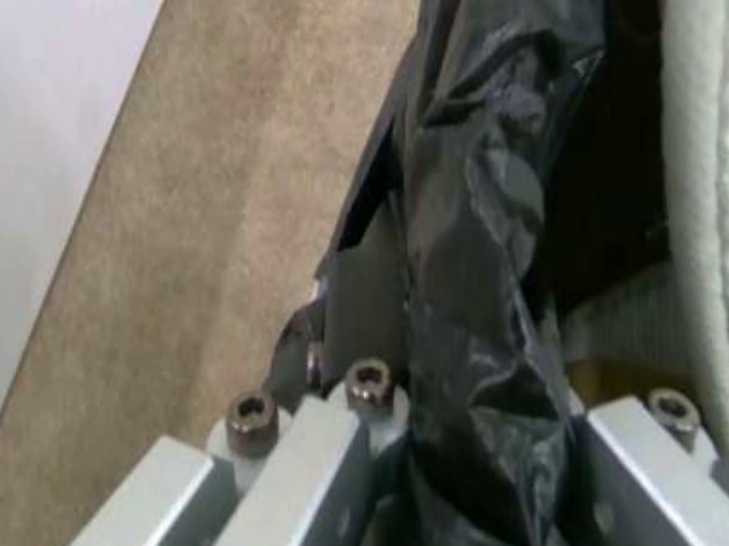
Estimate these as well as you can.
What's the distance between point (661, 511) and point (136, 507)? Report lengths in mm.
67mm

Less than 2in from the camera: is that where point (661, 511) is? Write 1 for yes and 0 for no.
0

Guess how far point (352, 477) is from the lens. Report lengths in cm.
8.7cm

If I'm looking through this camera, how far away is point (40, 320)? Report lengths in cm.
49.1cm

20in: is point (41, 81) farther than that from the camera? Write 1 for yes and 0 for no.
0

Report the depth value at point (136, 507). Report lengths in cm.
7.8cm

